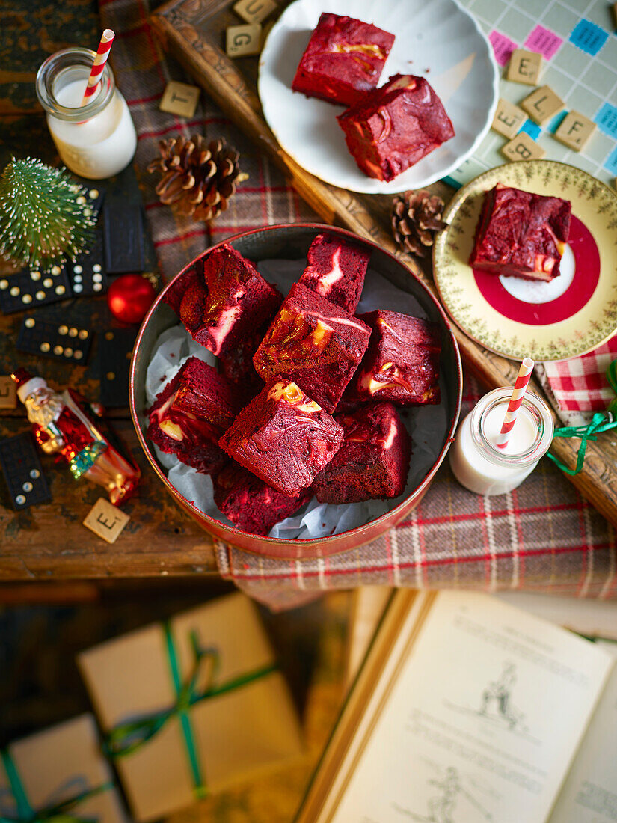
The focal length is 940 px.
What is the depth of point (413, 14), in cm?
55.2
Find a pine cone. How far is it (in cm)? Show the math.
Position in the image: (197, 175)
Endpoints: (157, 157), (232, 194)
Apparent size = sqrt((232 - 157)^2 + (194 - 157)^2) = 84 px
True size: about 4.8 cm
Depth = focal length * true size / apparent size = 940 * 4.8 / 84 = 53.7 cm
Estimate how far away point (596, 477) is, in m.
0.52
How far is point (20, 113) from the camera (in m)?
0.59
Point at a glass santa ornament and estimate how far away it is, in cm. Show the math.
Position in the image: (75, 436)
Endpoints: (14, 372), (131, 494)
Apparent size = sqrt((131 - 14)^2 + (494 - 372)^2) = 169 px
True size: about 9.6 cm
Depth = focal length * true size / apparent size = 940 * 9.6 / 169 = 53.4 cm
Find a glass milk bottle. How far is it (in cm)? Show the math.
Position in the image: (87, 123)
Endpoints: (56, 52), (114, 173)
Apparent size = sqrt((114 - 56)^2 + (173 - 52)^2) = 134 px
True size: about 7.7 cm
Depth = focal length * true size / apparent size = 940 * 7.7 / 134 = 54.0 cm
